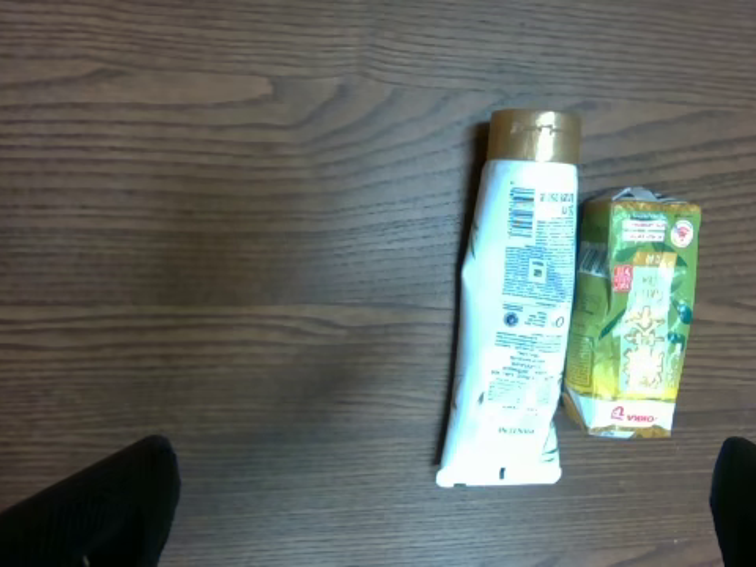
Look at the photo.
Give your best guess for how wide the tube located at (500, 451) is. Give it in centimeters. Just about 6 centimeters.
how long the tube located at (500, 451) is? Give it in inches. That's around 8 inches.
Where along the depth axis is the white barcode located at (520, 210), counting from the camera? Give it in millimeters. It's 259 millimeters away.
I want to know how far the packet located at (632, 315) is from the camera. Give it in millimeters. 260 millimeters or so.
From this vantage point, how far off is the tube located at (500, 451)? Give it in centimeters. That's 29 centimeters.
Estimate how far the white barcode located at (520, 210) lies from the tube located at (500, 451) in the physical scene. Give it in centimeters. approx 13 centimeters
